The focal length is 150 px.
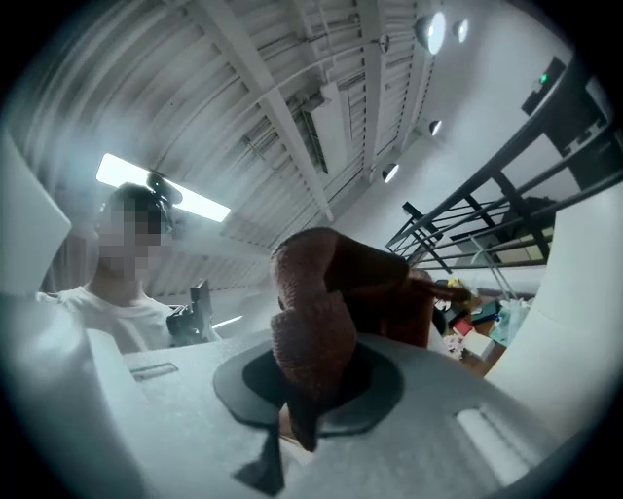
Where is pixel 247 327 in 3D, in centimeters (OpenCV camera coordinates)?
(-246.2, 289.3, 493.0)

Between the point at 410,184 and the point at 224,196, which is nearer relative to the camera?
the point at 224,196

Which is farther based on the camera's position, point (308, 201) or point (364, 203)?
point (364, 203)

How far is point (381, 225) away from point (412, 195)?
1.52 metres

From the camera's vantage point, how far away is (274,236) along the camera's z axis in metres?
3.59

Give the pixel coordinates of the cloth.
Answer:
(316, 322)

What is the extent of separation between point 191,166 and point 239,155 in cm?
59.4

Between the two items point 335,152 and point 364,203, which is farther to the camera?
point 364,203

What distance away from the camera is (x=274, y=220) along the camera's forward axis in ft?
10.29

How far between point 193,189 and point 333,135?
200.2cm

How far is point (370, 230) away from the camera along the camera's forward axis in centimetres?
444.8

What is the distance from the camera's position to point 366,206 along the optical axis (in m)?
4.52

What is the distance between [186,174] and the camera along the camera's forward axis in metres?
1.21

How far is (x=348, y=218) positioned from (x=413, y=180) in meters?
2.66

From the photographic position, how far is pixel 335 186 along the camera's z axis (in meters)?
3.86

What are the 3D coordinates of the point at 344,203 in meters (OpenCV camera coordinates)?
(1.034, -1.598, 4.707)

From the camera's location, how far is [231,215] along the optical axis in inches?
85.07

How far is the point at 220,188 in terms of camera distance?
5.496ft
